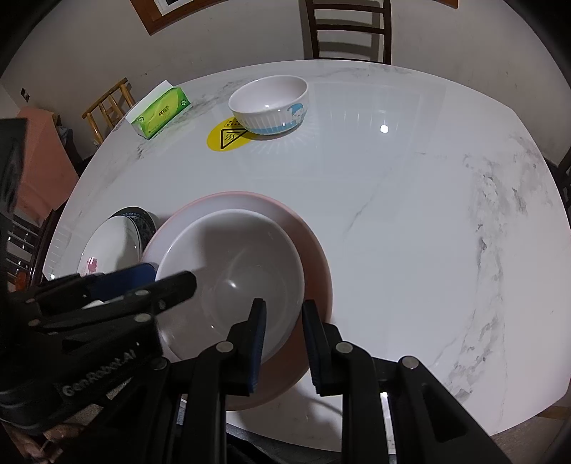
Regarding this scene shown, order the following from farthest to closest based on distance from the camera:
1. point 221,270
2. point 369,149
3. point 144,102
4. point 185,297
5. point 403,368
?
point 144,102, point 369,149, point 221,270, point 185,297, point 403,368

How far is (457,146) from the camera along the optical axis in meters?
0.228

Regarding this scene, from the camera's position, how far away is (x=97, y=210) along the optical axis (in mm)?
341

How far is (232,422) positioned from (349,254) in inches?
8.20

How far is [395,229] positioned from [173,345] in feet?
0.744

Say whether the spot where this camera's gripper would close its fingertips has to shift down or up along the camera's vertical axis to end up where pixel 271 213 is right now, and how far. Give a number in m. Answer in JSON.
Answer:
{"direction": "up", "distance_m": 0.059}

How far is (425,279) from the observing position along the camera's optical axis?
18.0 cm

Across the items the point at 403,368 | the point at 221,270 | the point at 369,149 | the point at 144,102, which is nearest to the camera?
the point at 403,368

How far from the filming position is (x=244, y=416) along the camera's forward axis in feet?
0.541

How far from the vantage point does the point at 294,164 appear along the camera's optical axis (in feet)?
0.860

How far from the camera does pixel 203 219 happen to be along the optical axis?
15.7 centimetres

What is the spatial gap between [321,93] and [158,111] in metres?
0.345

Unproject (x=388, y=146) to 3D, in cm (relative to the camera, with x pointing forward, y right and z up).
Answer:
(24.8, 14.3, 13.6)

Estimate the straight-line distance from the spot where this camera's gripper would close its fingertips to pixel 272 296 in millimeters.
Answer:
34

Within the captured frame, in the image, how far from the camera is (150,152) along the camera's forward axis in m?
0.361

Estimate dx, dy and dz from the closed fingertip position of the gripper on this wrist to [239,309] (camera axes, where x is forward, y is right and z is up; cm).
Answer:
(4.7, -3.6, -1.6)

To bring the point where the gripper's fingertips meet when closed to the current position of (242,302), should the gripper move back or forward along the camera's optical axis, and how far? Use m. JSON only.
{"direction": "forward", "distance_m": 0.049}

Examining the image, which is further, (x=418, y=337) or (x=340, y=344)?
(x=418, y=337)

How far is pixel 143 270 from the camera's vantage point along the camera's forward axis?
137mm

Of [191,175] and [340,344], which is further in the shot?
[191,175]

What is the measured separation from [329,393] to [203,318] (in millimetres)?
131

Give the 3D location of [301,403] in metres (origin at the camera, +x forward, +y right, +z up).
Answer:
(0.162, 0.018, -0.142)

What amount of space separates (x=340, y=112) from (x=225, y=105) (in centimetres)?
23.4

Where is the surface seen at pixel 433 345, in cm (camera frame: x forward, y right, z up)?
(15.4, 14.3, -9.3)

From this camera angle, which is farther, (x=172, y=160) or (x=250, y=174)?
(x=172, y=160)

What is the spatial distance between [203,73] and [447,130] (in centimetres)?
125.1

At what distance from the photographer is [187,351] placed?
0.446ft
